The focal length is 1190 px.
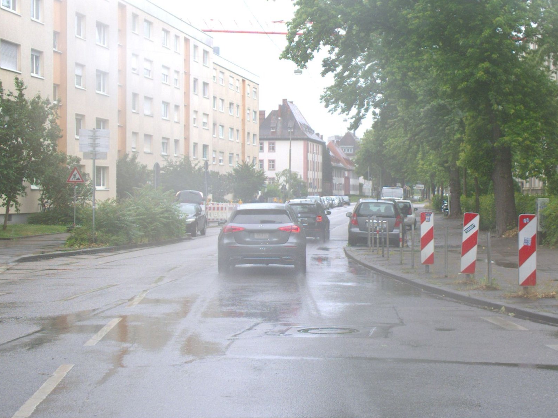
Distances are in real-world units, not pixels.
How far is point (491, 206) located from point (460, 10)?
22973mm

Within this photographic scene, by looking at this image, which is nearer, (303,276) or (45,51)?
(303,276)

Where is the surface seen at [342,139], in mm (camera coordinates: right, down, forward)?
(1222, -1333, 23001)

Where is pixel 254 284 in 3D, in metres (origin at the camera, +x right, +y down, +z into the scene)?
(-0.46, 1.43, 22.98)

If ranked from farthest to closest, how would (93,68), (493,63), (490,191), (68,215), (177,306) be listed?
(93,68)
(68,215)
(493,63)
(177,306)
(490,191)

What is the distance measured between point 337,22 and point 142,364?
31203 mm

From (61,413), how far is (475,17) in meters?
33.4

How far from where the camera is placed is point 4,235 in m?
45.3

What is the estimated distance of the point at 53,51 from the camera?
198 ft

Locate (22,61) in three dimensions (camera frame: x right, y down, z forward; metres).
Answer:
(-12.14, -6.96, 56.52)

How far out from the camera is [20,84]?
55822 mm

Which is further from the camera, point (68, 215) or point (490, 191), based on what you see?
point (68, 215)

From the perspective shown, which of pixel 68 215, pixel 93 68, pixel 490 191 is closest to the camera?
pixel 490 191

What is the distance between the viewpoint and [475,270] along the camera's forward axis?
19826 millimetres

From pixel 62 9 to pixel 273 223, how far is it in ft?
135

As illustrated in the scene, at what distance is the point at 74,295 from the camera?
18731 millimetres

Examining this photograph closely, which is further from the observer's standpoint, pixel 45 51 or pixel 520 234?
pixel 45 51

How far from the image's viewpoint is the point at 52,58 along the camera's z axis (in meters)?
60.2

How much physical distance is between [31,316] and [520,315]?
670 cm

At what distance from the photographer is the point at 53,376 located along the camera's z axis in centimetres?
981

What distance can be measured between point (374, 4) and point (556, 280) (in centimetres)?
2686

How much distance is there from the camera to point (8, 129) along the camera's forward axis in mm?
45705

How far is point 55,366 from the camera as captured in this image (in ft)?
34.0
